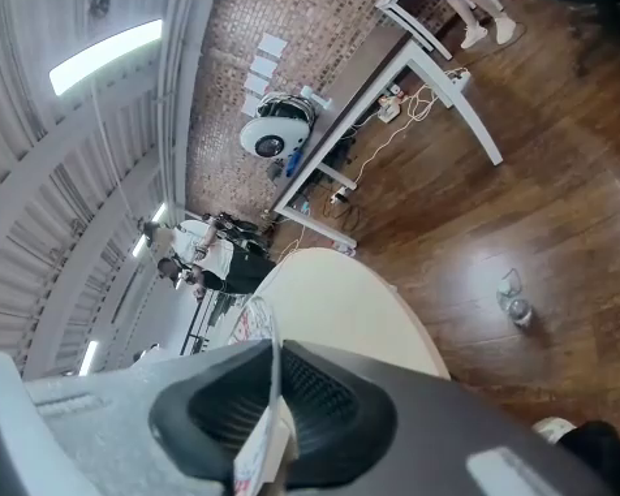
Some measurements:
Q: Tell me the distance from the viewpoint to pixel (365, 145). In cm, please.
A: about 202 cm
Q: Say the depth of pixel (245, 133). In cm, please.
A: about 96 cm
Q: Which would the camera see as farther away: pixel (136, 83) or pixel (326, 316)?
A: pixel (136, 83)
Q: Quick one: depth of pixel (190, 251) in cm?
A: about 150 cm
